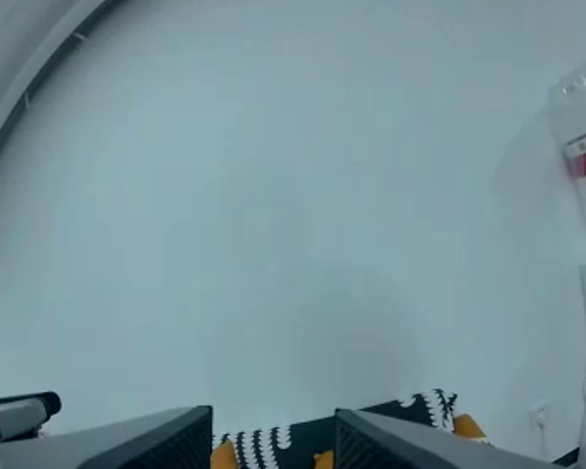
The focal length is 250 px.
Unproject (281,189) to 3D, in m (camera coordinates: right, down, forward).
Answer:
(-0.033, -0.133, 0.754)

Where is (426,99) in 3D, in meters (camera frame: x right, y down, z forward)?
(0.391, -0.411, 0.701)

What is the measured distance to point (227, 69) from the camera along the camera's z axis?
2.730 feet

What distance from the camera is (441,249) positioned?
0.66 meters

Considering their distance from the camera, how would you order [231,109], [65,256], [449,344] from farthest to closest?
[65,256] > [231,109] > [449,344]

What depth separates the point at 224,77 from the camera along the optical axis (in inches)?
32.71

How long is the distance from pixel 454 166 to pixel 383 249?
0.32 m

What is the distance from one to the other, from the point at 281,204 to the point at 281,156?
0.481ft

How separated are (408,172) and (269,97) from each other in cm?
47.4

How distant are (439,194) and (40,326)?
1901 millimetres

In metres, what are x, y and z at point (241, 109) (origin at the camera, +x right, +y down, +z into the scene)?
(-0.160, -0.412, 0.806)

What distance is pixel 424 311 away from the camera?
0.65 meters

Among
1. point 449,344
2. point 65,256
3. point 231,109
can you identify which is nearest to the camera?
point 449,344

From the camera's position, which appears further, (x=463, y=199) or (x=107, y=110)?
(x=107, y=110)

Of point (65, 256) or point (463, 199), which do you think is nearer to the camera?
point (463, 199)

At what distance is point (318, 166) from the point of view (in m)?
0.74

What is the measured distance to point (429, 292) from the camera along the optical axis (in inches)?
25.57

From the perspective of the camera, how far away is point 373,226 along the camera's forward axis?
697mm

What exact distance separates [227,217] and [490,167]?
0.79 m

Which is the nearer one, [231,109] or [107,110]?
[231,109]

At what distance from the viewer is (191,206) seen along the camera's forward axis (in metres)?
0.81

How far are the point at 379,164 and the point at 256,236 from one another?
0.41 m

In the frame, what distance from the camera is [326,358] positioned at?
681 mm
